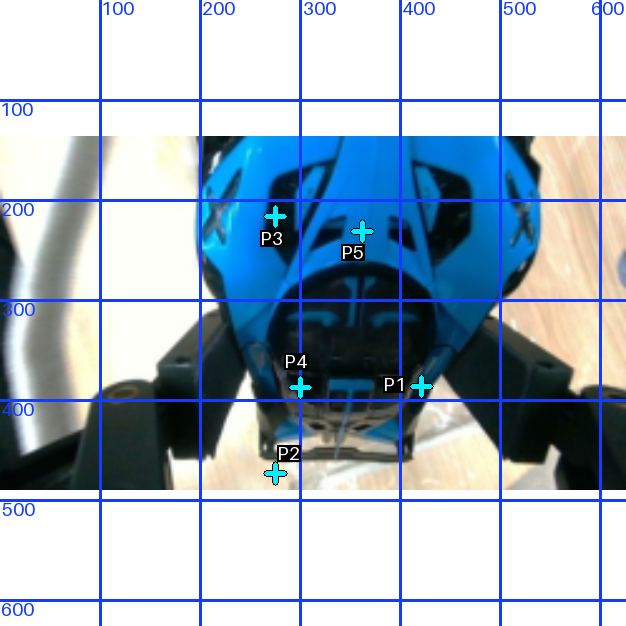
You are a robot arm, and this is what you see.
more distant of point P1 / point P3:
point P1
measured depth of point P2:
262 millimeters
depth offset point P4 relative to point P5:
20 millimeters
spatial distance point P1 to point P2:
220 millimeters
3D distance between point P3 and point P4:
41 millimeters
